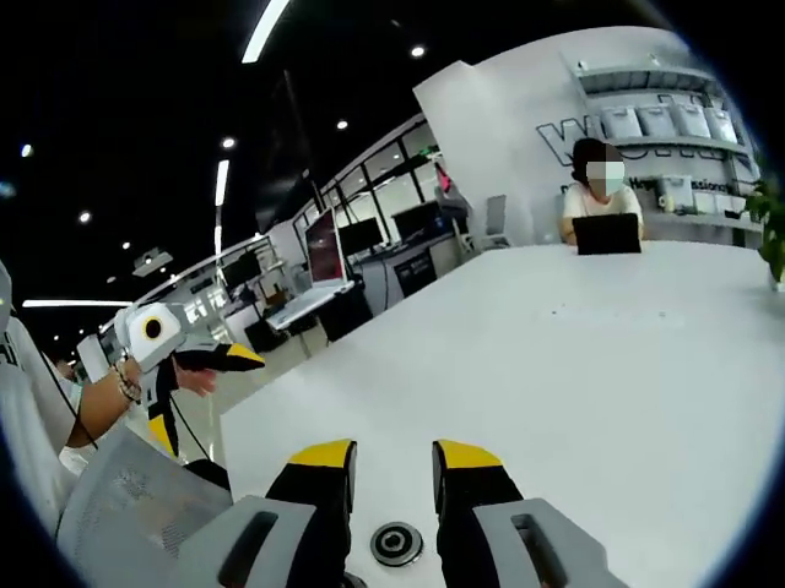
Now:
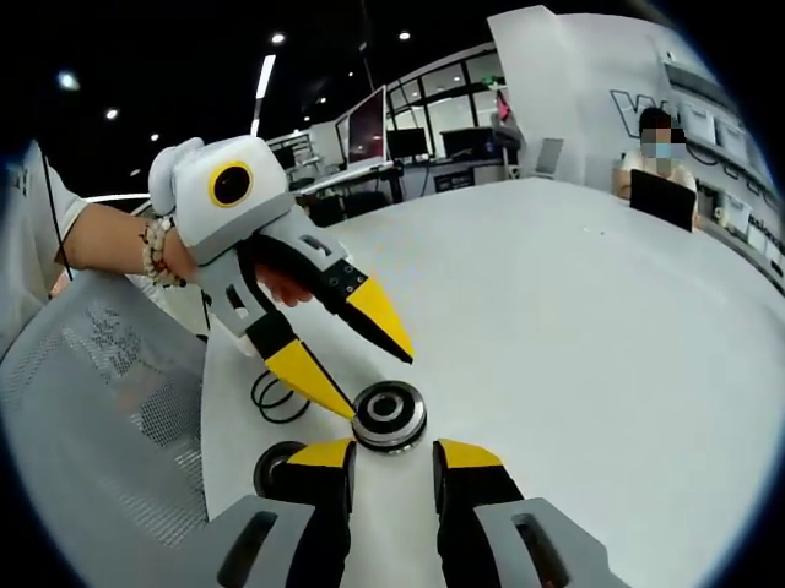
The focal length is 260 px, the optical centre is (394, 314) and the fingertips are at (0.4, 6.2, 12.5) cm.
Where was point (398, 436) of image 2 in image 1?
[404, 557]
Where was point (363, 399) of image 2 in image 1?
[378, 537]
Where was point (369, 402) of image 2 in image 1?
[382, 539]
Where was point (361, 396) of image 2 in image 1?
[376, 534]
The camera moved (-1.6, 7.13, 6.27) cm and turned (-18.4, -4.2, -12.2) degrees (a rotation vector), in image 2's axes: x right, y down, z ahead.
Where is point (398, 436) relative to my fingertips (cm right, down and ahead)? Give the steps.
Match in image 1: (404, 557)
Lens distortion: too large to triangulate
Depth by eye ≈ 11.9 cm
Right of the camera ≈ 0.2 cm
Down from the camera ≈ 6.1 cm
From the fingertips = (right, down, depth) - fingertips = (0.2, 6.1, 11.9) - (0.4, 6.2, 12.5) = (-0.2, -0.1, -0.6) cm
Between the fingers? yes
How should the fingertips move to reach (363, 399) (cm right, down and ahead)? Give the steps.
Match in image 1: (378, 537)
Lens distortion: too large to triangulate
Depth by eye ≈ 14.0 cm
Right of the camera ≈ -1.8 cm
Down from the camera ≈ 4.8 cm
From the fingertips = (right, down, depth) - fingertips = (-1.8, 4.8, 14.0) - (0.4, 6.2, 12.5) = (-2.2, -1.4, 1.5) cm
Between the fingers? maybe
